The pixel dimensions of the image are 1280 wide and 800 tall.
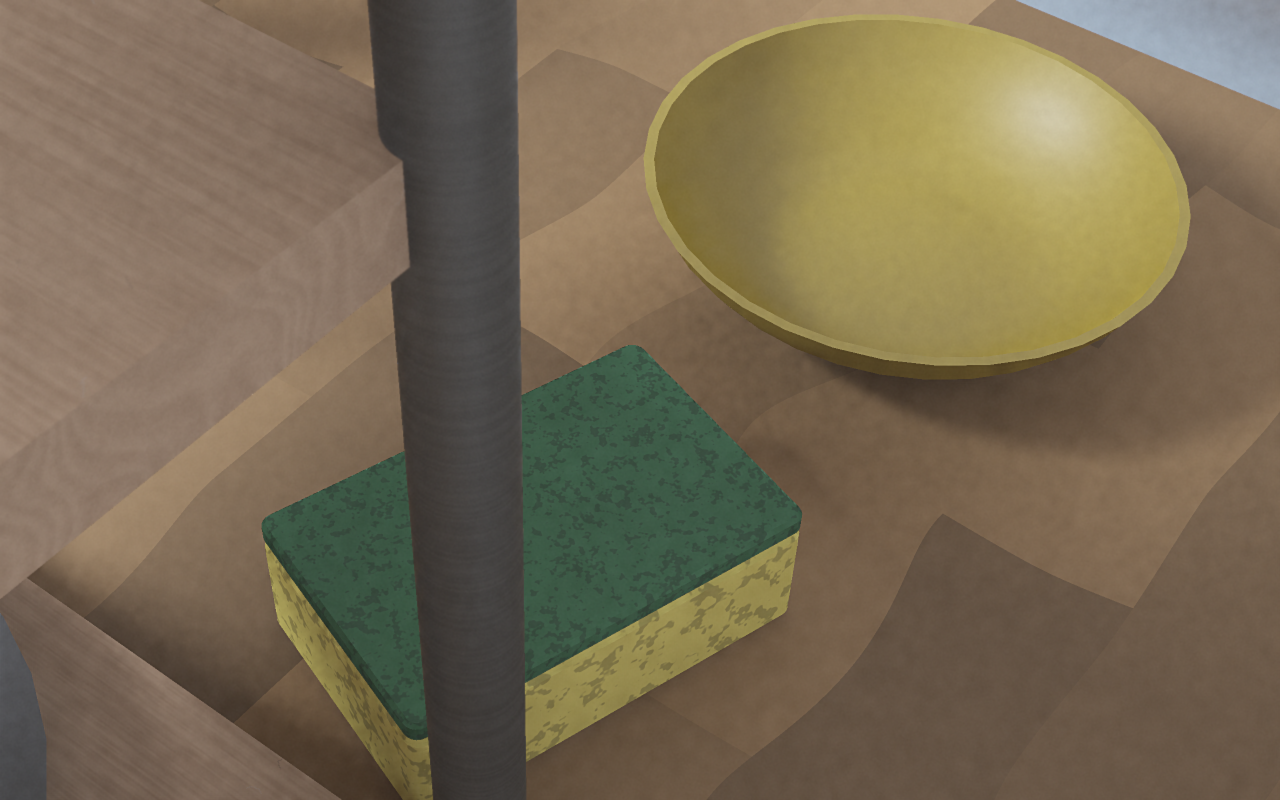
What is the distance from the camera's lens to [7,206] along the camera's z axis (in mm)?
218

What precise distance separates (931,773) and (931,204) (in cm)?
20.1

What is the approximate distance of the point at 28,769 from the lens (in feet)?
1.243

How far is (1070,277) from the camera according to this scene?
533mm

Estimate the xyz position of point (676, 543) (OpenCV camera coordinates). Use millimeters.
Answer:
(8, 33, 420)

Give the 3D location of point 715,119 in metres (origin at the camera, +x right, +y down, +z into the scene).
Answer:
(0.023, -0.085, 0.554)

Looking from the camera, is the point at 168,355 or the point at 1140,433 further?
the point at 1140,433

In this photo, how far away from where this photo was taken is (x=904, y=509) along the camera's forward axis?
0.480 meters

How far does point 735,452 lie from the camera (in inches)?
17.31

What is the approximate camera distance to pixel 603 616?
1.327ft

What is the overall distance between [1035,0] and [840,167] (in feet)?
0.541

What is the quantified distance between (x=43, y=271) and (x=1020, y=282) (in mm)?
374

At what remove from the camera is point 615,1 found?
0.635 meters

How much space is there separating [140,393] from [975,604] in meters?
0.296

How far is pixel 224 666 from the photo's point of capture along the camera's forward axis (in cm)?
43.8

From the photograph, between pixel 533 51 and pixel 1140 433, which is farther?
pixel 533 51

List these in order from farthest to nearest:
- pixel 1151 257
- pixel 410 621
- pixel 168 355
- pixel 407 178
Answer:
pixel 1151 257 → pixel 410 621 → pixel 407 178 → pixel 168 355

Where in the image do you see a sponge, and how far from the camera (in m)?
(603, 563), 0.415 m
